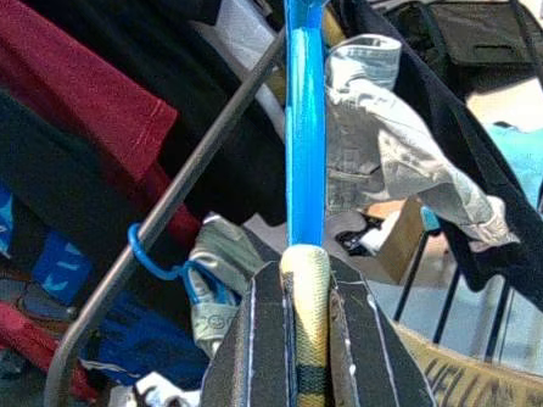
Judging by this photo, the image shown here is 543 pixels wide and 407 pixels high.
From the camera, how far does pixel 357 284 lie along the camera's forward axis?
9.4 centimetres

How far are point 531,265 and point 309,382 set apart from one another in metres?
0.693

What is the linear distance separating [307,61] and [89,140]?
1.262 ft

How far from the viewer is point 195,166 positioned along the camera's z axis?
0.438 metres

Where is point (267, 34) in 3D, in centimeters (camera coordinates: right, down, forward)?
(-0.5, -19.4, 57.1)

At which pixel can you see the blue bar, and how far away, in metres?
(304,102), 0.111 metres

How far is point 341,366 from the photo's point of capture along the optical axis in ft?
0.248

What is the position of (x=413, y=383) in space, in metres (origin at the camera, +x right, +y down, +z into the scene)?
(0.021, 0.027, 0.073)

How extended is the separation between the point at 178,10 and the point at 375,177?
298 millimetres

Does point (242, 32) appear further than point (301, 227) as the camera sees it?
Yes

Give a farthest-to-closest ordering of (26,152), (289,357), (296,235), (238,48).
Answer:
(238,48) → (26,152) → (296,235) → (289,357)

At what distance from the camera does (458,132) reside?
60.3 centimetres

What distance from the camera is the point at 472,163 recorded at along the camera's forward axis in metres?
0.611

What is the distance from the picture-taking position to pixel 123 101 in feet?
1.482

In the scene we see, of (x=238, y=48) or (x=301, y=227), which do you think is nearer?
(x=301, y=227)

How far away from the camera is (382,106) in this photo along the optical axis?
532 millimetres

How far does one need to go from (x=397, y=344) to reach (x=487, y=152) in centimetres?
58.6

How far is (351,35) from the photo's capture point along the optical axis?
0.651 meters
